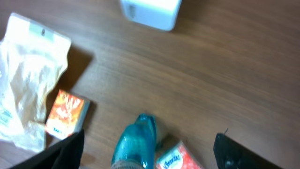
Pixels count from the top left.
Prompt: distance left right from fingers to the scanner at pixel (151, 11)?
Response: Right by 0.3 centimeters

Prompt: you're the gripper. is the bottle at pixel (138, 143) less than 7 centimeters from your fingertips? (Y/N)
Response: Y

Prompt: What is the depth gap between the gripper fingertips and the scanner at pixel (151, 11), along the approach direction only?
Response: 18.5 centimeters

